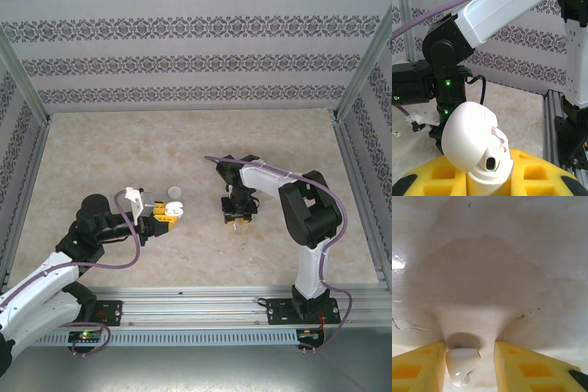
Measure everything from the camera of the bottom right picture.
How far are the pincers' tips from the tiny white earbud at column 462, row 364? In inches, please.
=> 0.3 in
